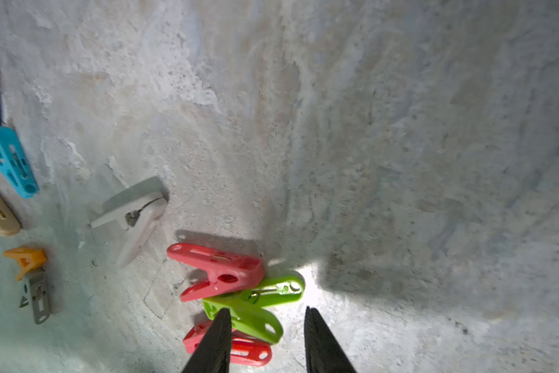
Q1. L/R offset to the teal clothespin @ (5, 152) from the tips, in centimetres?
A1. It comes to 19.0 cm left.

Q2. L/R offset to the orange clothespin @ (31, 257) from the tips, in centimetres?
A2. It comes to 20.0 cm left.

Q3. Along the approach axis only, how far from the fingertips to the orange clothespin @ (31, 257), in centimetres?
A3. 8.4 cm.

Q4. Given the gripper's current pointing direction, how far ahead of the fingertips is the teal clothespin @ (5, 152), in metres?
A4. 0.094 m.

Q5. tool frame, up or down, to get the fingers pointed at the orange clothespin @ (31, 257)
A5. The gripper should go down.

